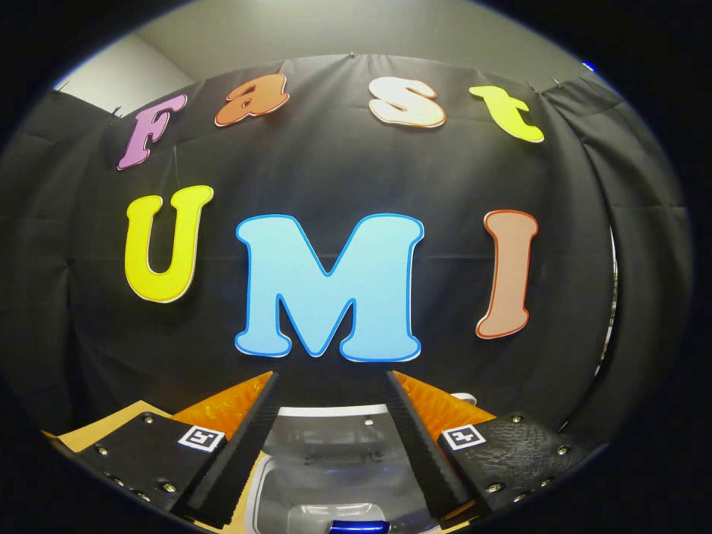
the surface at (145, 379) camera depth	42 cm
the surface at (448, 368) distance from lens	43 cm
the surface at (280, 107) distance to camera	44 cm
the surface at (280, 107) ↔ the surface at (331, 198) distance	32 cm
